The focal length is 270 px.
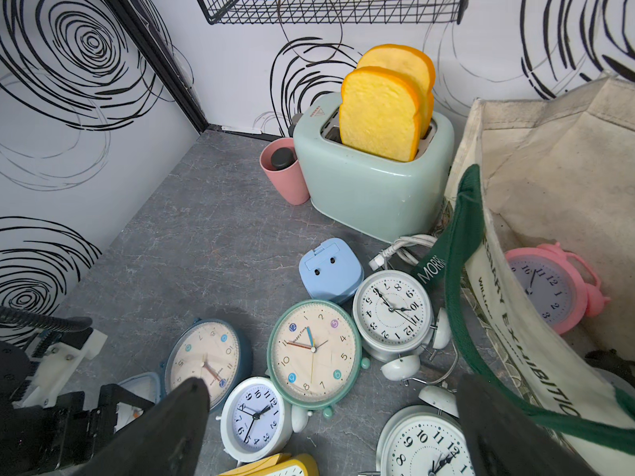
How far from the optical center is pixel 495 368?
32.8 centimetres

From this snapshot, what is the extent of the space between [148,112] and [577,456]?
36.41 inches

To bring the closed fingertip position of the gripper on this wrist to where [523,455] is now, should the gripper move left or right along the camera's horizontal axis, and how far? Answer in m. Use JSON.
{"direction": "right", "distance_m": 0.045}

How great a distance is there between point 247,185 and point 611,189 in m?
0.586

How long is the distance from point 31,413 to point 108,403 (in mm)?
61

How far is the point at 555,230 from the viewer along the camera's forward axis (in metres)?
0.351

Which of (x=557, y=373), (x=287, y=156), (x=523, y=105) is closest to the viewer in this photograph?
(x=557, y=373)

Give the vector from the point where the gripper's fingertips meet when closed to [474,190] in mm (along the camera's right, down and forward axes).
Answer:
(123, -87, 116)

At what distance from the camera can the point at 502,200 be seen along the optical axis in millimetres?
389

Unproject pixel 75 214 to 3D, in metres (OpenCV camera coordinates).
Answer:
(-0.527, -0.048, 0.611)

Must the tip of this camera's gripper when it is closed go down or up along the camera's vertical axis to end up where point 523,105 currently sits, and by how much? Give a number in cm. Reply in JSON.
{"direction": "up", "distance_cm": 16.2}

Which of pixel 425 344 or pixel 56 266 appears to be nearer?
pixel 425 344

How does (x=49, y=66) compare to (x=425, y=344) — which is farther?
(x=49, y=66)

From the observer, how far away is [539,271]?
1.069 ft

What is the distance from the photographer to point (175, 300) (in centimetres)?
50.5

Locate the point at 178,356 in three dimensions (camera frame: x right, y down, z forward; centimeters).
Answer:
(-20.7, 16.6, 41.1)

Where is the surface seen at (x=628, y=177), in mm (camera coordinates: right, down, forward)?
(319, -58, 255)

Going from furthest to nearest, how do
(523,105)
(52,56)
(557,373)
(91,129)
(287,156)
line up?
(91,129), (52,56), (287,156), (523,105), (557,373)

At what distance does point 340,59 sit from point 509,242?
0.410m

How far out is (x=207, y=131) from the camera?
2.437 feet

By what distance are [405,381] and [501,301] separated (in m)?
0.165

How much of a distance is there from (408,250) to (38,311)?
77.3 cm

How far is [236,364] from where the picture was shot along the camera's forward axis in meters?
0.388

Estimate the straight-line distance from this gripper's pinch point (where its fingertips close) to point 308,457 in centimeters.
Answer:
30.8

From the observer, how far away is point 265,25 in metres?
0.500

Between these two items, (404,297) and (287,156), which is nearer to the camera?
(404,297)

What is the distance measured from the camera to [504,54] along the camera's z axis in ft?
1.153
